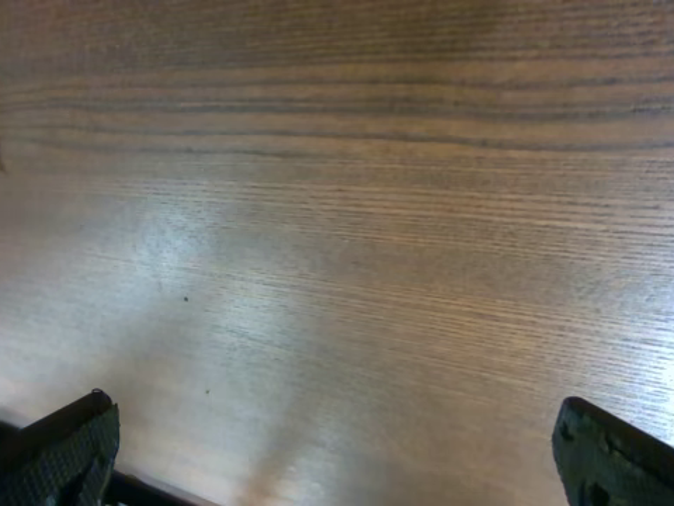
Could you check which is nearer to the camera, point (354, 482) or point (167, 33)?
point (167, 33)
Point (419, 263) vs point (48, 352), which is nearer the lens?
point (419, 263)
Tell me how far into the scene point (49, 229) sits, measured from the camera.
300 millimeters
